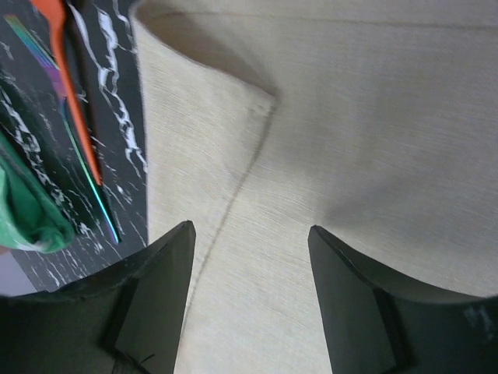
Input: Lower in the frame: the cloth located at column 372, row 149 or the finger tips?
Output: the finger tips
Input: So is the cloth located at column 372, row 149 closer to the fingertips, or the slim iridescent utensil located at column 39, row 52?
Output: the cloth
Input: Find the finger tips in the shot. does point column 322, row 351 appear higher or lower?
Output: lower
